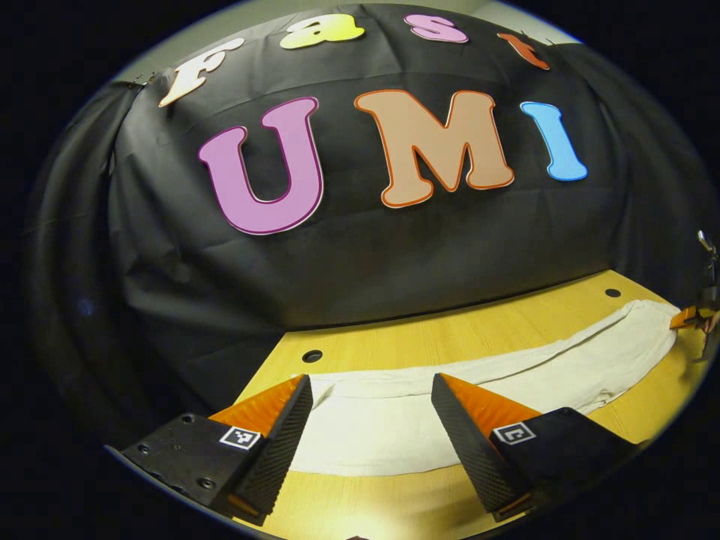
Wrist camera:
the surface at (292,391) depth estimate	0.115 metres.
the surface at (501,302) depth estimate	0.575 metres.
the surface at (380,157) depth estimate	0.423 metres.
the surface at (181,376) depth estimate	0.539 metres.
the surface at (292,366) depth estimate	0.522 metres.
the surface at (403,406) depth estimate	0.326 metres.
